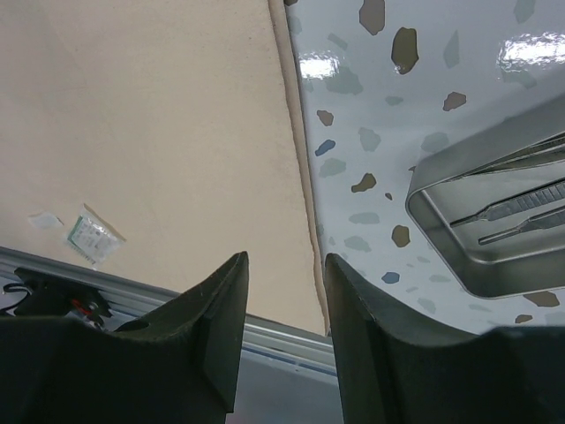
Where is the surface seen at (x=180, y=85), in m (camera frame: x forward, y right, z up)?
(0.213, -0.067, 0.082)

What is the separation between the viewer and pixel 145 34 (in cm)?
19.8

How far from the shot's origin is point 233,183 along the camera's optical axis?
25.4 cm

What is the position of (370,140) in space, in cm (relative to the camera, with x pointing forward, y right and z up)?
(19.6, 4.6, 4.3)

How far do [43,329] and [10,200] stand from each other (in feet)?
1.676

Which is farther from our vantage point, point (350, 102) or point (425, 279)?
point (425, 279)

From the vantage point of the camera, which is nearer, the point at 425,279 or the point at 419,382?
the point at 419,382

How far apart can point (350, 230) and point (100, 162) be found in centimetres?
22.4

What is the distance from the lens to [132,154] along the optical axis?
0.908 ft

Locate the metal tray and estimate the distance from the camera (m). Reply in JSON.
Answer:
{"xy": [459, 256], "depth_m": 0.215}

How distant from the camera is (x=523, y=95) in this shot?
0.154 metres

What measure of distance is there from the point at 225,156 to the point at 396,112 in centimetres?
11.7

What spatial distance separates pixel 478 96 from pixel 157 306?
1.474ft

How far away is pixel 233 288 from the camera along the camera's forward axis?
0.352 feet

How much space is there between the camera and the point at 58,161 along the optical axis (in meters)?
0.325

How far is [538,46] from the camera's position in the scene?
14.0 centimetres

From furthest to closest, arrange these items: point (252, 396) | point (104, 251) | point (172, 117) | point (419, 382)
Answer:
point (252, 396), point (104, 251), point (172, 117), point (419, 382)

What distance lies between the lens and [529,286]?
0.624ft
